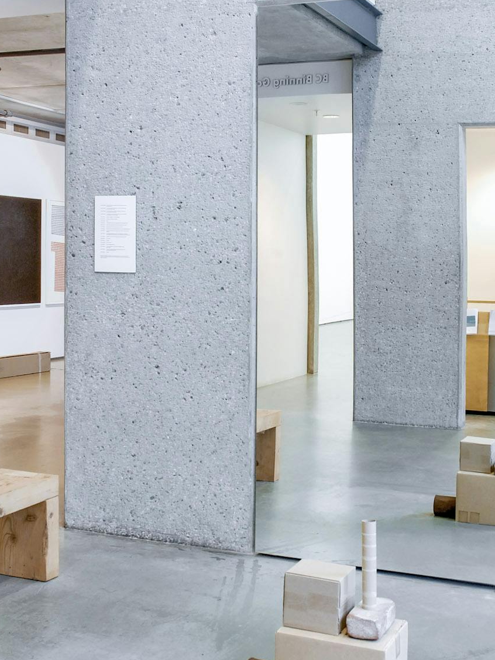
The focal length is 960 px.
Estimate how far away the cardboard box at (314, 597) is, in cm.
282.6
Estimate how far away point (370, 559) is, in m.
2.785
